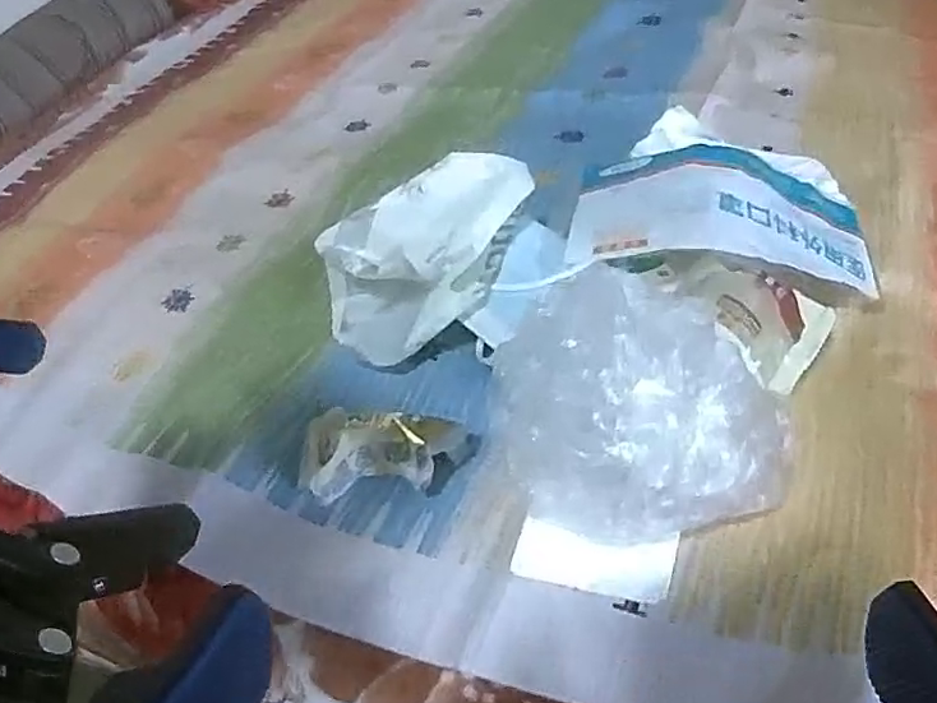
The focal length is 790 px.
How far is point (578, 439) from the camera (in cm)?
26.5
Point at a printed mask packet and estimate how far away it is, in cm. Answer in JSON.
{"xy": [732, 213], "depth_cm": 36.8}
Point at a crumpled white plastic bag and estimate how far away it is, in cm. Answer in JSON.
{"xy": [424, 249], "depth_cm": 37.9}
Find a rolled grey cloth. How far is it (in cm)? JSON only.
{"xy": [55, 51], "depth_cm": 78.9}
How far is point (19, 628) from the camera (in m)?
0.122
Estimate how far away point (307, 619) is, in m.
0.307
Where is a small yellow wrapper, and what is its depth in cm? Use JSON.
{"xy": [374, 448], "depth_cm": 33.9}
